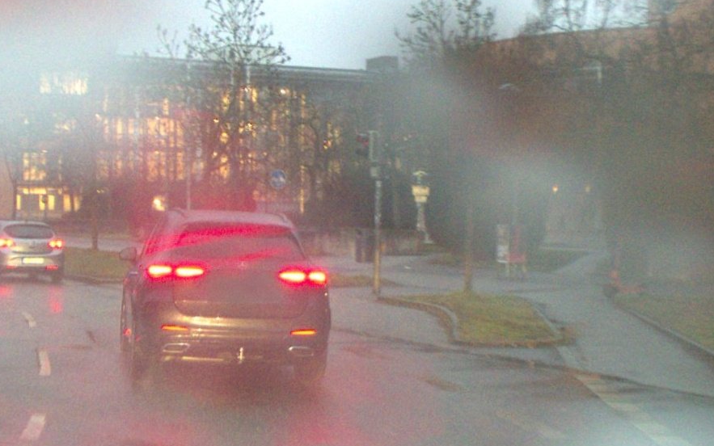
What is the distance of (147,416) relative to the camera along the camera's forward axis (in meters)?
11.1

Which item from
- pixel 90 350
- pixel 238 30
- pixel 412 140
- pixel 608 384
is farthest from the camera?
pixel 412 140

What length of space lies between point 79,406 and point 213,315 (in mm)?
1397

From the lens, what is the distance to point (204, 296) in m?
11.4

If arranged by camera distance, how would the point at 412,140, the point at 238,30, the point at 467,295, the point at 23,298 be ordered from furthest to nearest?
the point at 412,140
the point at 238,30
the point at 23,298
the point at 467,295

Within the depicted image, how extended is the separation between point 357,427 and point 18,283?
2180cm

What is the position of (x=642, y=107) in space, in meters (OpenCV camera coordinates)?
(7.88, -3.06, 36.06)

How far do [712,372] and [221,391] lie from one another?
18.5 ft

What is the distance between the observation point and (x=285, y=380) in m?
11.5

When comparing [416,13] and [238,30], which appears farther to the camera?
[238,30]

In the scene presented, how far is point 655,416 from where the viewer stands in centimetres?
1062

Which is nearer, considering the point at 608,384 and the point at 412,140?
the point at 608,384

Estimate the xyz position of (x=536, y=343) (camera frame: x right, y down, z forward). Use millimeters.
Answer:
(2358, 1514, 17167)

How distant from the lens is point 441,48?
25478 millimetres

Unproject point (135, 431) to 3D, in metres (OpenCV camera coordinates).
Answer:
(-1.57, 1.41, 9.26)

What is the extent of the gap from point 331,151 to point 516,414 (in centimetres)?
271

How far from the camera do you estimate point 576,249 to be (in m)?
43.5

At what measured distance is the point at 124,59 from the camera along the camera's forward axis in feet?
164

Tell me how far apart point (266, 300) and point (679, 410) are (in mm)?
3650

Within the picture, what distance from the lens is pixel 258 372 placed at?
1146 centimetres

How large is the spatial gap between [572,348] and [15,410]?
27.6 feet

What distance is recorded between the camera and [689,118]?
32.6 meters

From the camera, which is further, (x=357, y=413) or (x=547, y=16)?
(x=547, y=16)
